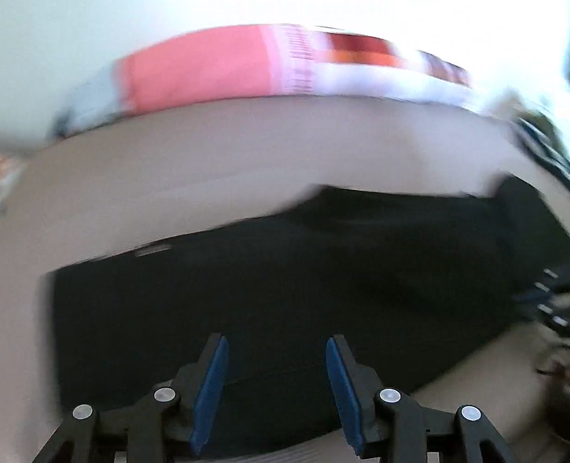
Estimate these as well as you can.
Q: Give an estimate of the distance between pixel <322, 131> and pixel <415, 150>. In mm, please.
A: Just about 166 millimeters.
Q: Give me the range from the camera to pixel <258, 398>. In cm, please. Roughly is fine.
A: 18 centimeters from the camera.
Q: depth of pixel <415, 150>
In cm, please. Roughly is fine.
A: Roughly 45 centimeters.
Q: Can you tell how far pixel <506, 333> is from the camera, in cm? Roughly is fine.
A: Looks like 23 centimeters.
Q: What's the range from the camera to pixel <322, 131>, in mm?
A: Depth: 454 millimeters.
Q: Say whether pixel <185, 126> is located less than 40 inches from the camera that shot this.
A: yes
